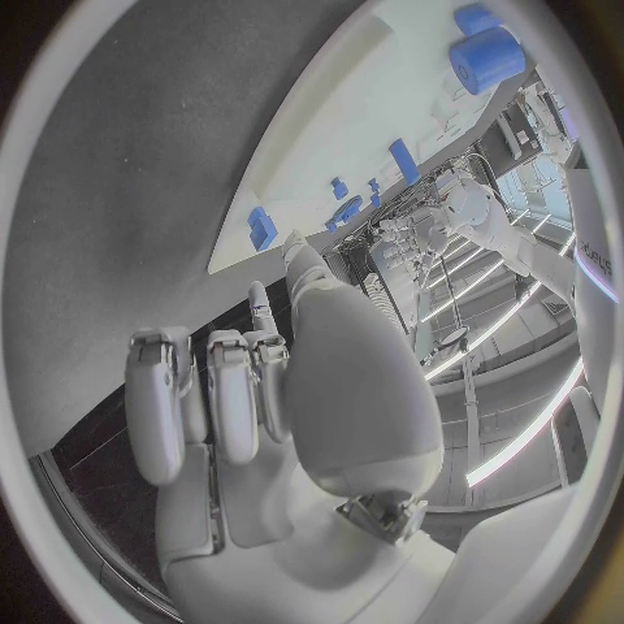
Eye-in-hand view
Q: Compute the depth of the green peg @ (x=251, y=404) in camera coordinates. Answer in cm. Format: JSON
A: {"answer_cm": null}
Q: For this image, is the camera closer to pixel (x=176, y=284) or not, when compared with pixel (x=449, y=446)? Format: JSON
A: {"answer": true}
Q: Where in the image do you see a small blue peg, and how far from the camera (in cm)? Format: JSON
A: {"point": [260, 228], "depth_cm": 13.4}
